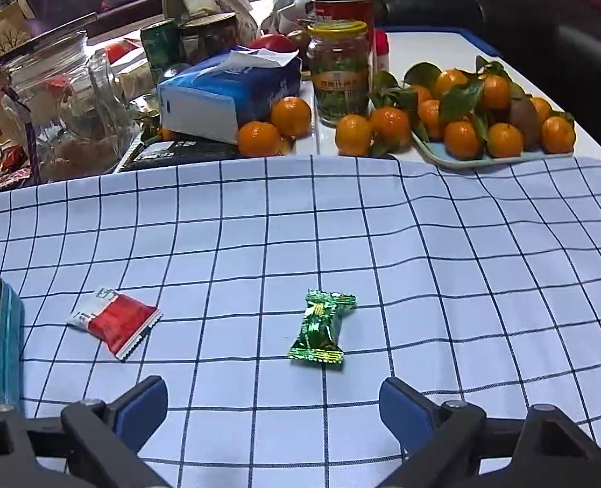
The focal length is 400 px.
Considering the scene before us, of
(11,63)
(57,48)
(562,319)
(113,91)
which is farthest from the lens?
(113,91)

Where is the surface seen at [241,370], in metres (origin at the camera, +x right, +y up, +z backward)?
(-0.037, -0.080, -0.243)

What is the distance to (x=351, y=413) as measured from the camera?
0.21m

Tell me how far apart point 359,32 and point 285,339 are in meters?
0.33

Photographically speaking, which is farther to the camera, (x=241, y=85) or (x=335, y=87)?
(x=335, y=87)

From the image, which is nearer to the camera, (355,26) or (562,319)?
(562,319)

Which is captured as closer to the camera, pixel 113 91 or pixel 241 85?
pixel 241 85

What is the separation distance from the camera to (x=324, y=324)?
0.24 metres

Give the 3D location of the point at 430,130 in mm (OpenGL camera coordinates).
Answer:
(140, 124, -405)

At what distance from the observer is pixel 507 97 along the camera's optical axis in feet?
1.19

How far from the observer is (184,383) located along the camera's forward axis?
24.0cm

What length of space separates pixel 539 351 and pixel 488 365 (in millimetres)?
40

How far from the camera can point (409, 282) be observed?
0.908 feet

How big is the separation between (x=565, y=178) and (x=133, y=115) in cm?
52.4

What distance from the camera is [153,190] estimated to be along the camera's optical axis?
1.189 feet

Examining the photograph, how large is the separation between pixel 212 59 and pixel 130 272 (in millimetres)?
284

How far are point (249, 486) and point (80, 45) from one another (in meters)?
0.47

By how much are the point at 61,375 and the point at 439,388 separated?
265mm

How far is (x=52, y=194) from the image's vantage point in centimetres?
36.4

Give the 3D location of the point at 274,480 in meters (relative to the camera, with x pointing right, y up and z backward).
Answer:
(-0.013, -0.126, -0.188)

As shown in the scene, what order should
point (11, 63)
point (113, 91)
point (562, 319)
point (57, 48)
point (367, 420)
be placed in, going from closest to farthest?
point (367, 420) → point (562, 319) → point (11, 63) → point (57, 48) → point (113, 91)

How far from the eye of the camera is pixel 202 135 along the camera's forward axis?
41.7 centimetres

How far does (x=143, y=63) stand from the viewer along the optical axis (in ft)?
1.86
